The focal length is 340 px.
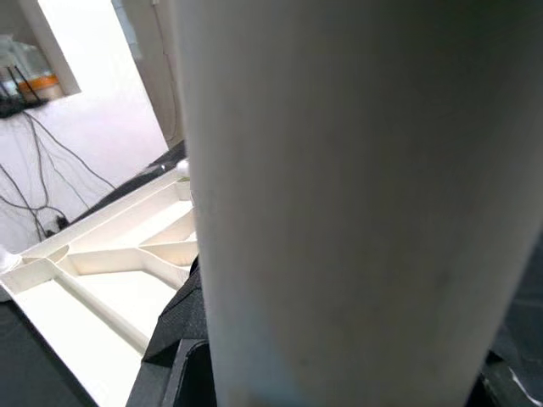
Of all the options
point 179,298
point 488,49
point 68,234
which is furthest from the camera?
point 68,234

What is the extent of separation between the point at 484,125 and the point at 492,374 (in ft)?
0.157

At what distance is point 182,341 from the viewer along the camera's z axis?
0.063 m

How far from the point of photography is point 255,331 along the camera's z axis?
0.187 feet

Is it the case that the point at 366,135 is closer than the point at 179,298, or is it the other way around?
the point at 366,135

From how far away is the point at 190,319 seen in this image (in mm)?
67

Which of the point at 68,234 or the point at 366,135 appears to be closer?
the point at 366,135

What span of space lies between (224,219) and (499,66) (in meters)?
0.040

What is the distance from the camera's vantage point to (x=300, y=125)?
0.141ft

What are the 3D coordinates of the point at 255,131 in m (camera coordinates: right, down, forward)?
(-0.002, -0.009, 0.045)

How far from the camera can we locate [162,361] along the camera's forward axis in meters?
0.062

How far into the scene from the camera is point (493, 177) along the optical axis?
1.70 inches

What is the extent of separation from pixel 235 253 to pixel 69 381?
10.27 inches

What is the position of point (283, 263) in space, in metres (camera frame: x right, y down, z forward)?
(0.002, 0.009, 0.050)

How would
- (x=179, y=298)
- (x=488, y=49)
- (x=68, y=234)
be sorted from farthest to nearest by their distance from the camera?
(x=68, y=234) → (x=179, y=298) → (x=488, y=49)

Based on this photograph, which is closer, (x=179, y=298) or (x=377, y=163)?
(x=377, y=163)

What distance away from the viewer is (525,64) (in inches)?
1.52

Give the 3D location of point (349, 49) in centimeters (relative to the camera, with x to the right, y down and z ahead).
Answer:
(0.9, -1.7, 3.9)

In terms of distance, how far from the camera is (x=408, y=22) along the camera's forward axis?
0.037m

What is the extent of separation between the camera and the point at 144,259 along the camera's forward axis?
0.306m

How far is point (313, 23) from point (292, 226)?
25 millimetres

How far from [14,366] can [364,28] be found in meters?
0.338
